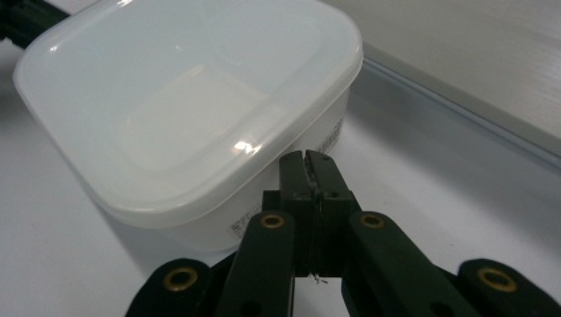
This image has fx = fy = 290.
distant one of the spot at pixel (19, 114), the spot at pixel (339, 19): The spot at pixel (19, 114).
the spot at pixel (65, 68) depth (from camera): 11 centimetres.
farther object (the spot at pixel (315, 297) | the spot at pixel (74, 194)): The spot at pixel (74, 194).
depth at the spot at pixel (365, 161): 15 centimetres.
